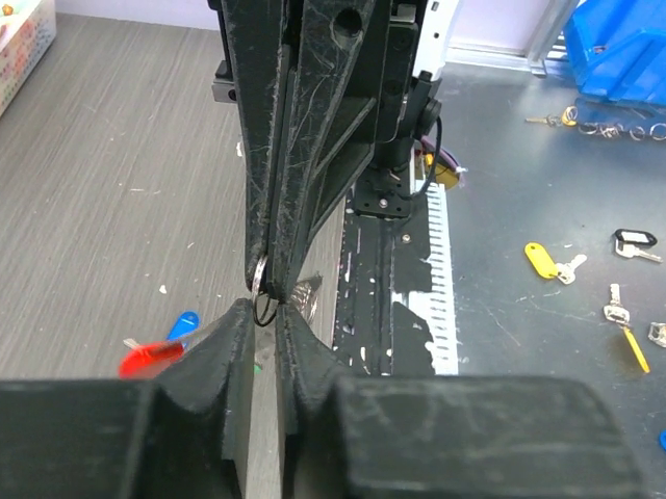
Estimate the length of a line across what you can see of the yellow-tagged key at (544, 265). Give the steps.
Actual size ≈ 4.8 cm
Opposite edges: (530, 243), (553, 278)
Size in pixels = √((553 - 530)² + (278 - 243)²) = 42 px
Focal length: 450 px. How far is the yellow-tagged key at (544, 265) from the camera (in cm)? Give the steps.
Distance = focal length × actual size / size in pixels = 450 × 4.8 / 42 = 51.4 cm
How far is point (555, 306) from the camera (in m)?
0.495
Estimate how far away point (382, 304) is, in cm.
49.4
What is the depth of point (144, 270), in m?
0.511
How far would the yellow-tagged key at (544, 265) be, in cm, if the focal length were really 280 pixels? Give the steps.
Distance = focal length × actual size / size in pixels = 280 × 4.8 / 42 = 32.0 cm
